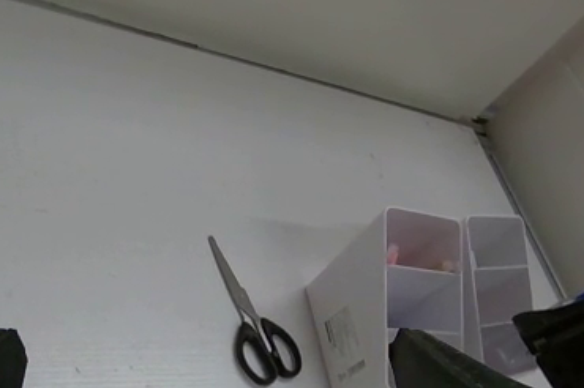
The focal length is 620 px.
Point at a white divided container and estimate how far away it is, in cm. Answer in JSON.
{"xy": [362, 297], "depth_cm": 54.8}
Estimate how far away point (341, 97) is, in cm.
85.6
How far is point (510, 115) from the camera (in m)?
1.020
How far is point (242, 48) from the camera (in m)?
0.789
